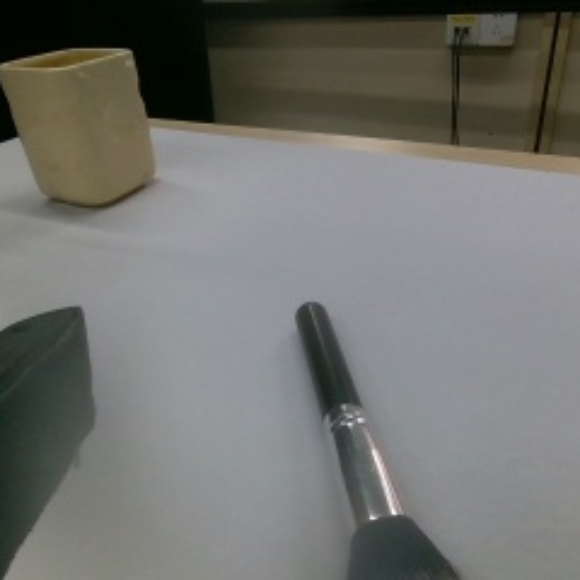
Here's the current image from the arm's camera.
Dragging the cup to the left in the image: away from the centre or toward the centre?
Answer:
away from the centre
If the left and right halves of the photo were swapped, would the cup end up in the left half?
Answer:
no
